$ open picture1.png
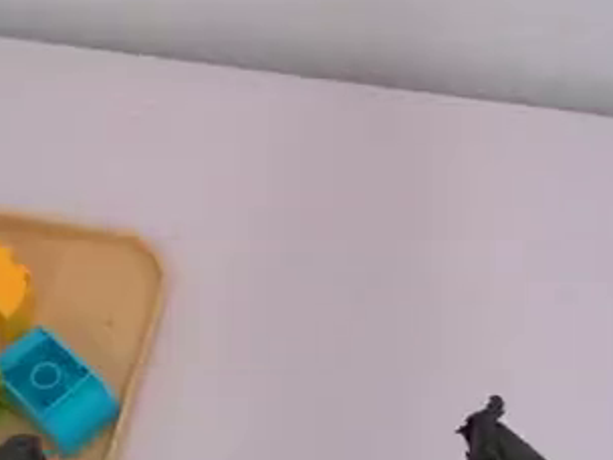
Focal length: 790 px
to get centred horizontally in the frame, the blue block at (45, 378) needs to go right.
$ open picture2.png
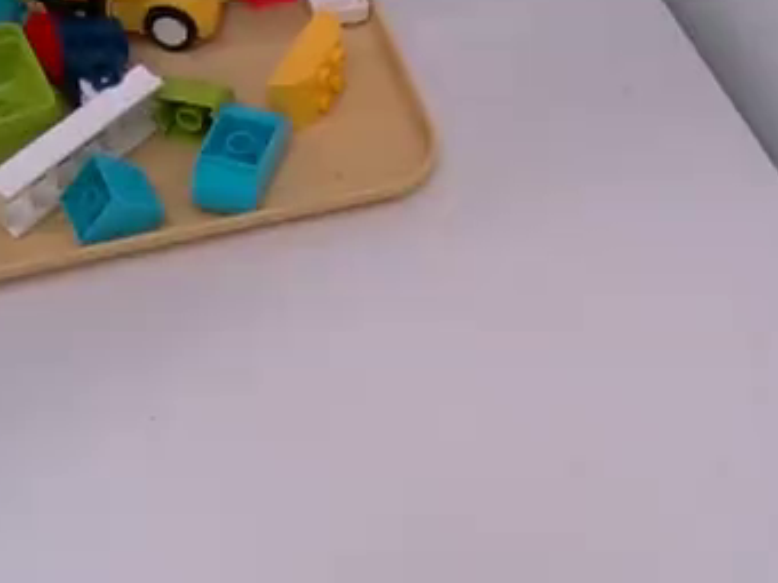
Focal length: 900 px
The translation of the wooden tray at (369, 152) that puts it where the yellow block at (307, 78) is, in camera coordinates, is 3.0 centimetres left, 3.1 centimetres up and 2.0 centimetres back.
